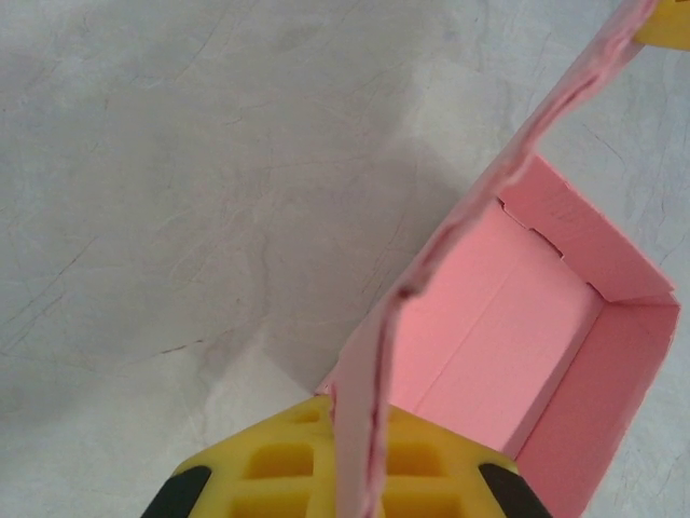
Could you estimate how far the spot at (74, 336) is from the camera? Depth: 17.4 cm.
Could you estimate how far the spot at (230, 136) is from the camera? Depth: 22.4 cm.
Could you estimate how far the spot at (389, 162) is from the camera? Depth: 25.0 cm.
